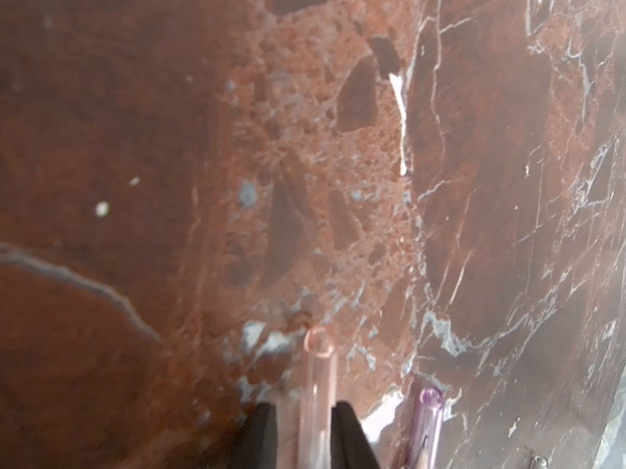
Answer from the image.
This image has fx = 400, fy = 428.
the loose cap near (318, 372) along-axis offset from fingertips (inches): 0.4
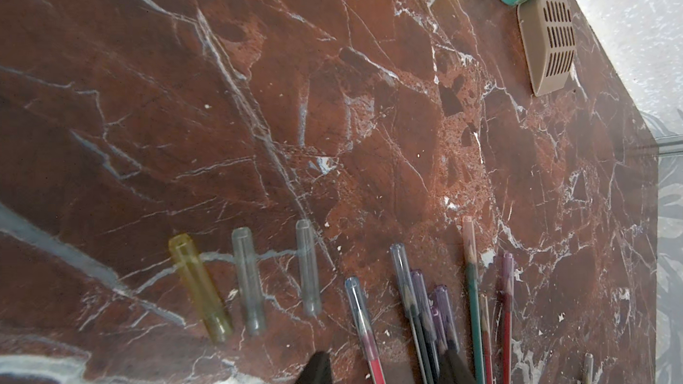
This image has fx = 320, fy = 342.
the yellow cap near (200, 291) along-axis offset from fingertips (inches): 1.7
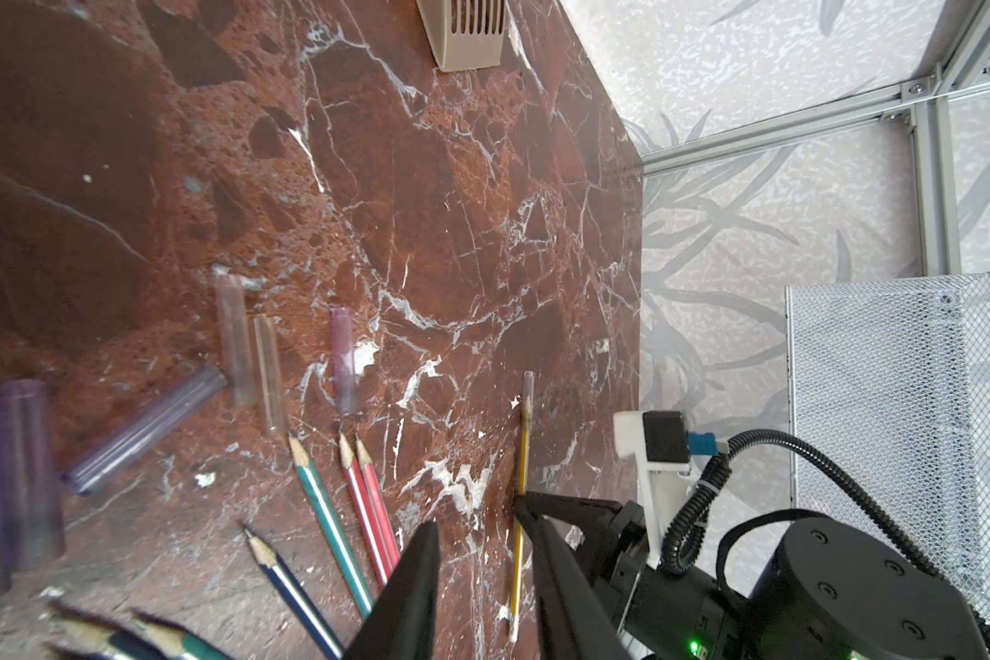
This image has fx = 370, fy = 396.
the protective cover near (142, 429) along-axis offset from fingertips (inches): 1.2
